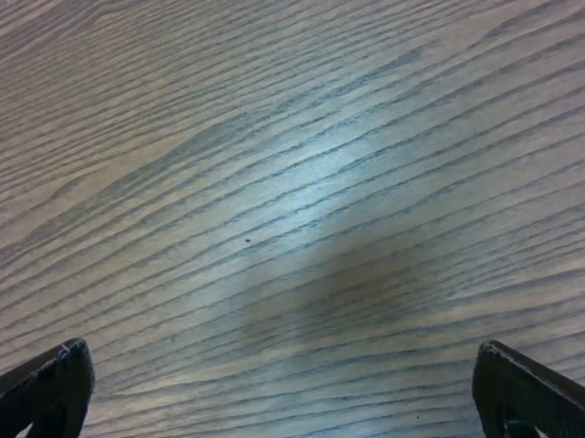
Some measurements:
As far as I can tell, the spot at pixel (271, 284) is 7.9 inches from the camera.
Measured from the camera, the spot at pixel (43, 69) is 8.6 inches away.
As for the spot at pixel (501, 207) and the spot at pixel (521, 397), the farther away is the spot at pixel (501, 207).
In the real scene, the spot at pixel (16, 303) and the spot at pixel (196, 79) are separated by 6.4 inches, point to point.
The distance separating the spot at pixel (238, 173) and the spot at pixel (501, 207) is roughly 5.0 inches.
